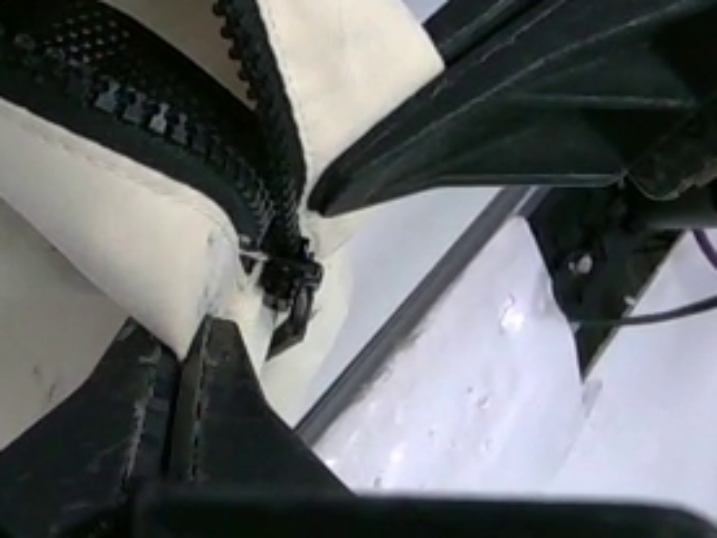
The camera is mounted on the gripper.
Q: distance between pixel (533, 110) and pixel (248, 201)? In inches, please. 3.0 in.
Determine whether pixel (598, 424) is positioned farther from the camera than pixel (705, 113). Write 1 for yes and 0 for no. 1
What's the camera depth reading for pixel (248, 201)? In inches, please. 5.5 in.
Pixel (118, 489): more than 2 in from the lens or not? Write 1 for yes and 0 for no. 1
